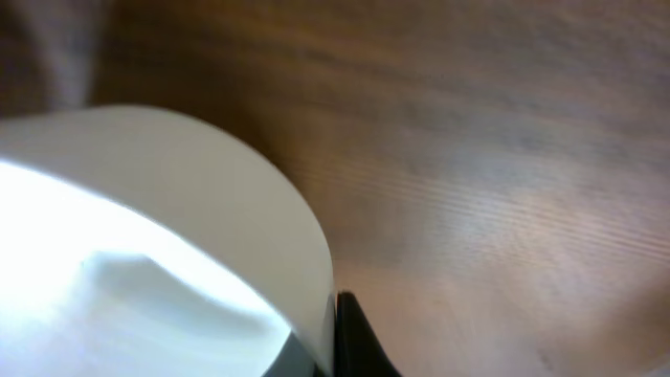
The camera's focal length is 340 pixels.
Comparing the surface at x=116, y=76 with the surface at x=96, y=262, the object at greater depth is the surface at x=96, y=262.
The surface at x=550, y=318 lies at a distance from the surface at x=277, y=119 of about fourteen centimetres.
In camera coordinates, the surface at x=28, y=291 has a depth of eleven centimetres.
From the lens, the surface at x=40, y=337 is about eleven centimetres away.
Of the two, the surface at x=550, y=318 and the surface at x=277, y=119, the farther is the surface at x=550, y=318.
